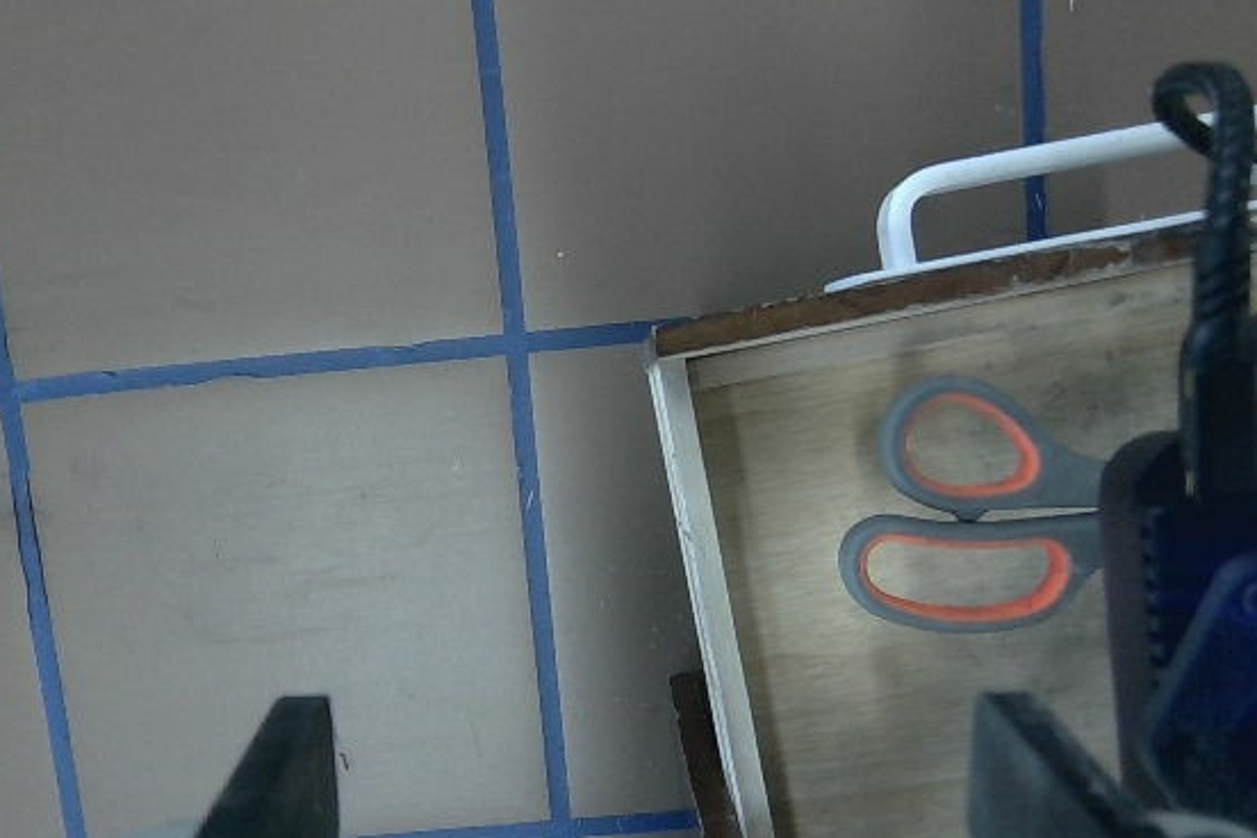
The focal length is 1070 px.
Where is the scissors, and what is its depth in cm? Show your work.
Location: (1050, 477)
Endpoints: (944, 631), (1021, 407)
Span in pixels = √((1021 − 944)² + (631 − 407)²) = 237 px
True span ≈ 8.4 cm
Distance = focal length × true span ÷ span in pixels = 1070 × 8.4 ÷ 237 = 37.9 cm
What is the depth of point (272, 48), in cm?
47.5
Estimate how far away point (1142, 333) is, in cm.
37.4
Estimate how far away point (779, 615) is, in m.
0.378
